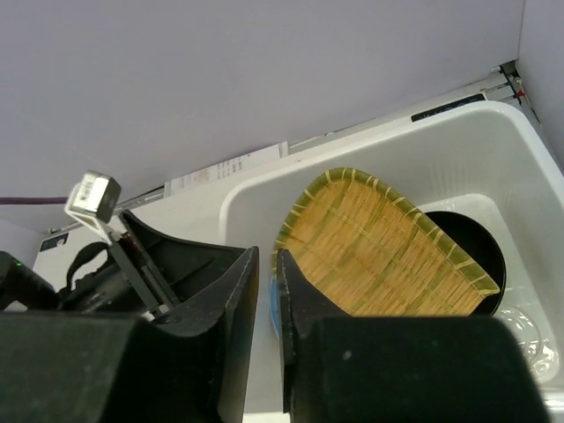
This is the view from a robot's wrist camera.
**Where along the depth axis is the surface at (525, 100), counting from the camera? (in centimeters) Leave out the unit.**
52.4

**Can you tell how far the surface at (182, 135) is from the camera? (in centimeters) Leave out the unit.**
68.8

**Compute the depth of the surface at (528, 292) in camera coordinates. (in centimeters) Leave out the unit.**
37.8

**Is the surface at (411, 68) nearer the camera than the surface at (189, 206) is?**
yes

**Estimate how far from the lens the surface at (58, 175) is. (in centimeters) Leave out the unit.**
77.7

